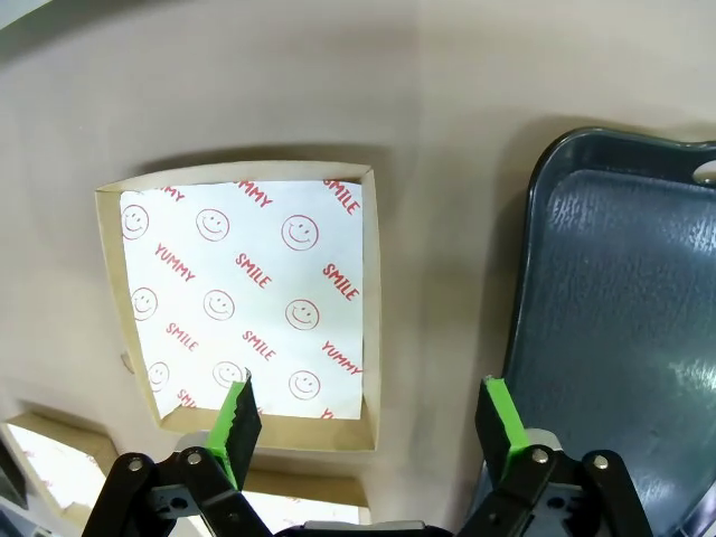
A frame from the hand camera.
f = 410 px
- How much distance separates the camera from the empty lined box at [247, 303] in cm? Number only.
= 20.4
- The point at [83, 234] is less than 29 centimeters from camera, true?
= Yes.
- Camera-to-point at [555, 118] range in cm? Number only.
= 16.2
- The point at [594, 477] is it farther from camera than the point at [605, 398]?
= No.
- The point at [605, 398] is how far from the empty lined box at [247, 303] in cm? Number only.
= 21.4
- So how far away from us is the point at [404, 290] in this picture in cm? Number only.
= 19.7
